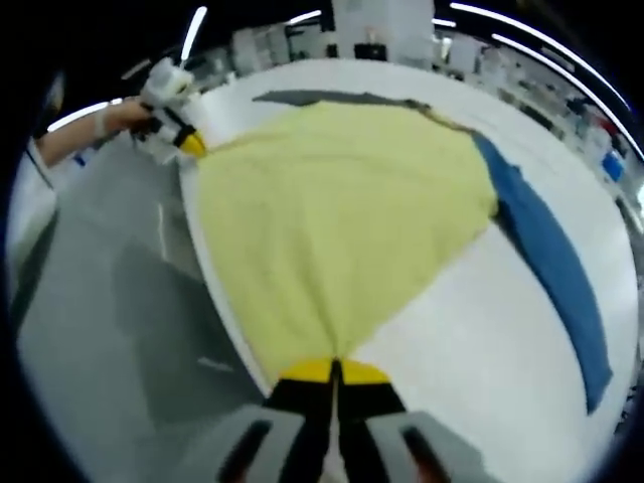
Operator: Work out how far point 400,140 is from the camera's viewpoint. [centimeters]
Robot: 23.9 centimetres.
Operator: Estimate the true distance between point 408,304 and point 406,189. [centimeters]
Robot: 11.3 centimetres.
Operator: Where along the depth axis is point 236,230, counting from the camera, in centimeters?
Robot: 18.1 centimetres.
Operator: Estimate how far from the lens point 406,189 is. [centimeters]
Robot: 18.7 centimetres.
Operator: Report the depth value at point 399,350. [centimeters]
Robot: 12.1 centimetres.
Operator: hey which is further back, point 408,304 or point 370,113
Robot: Point 370,113.
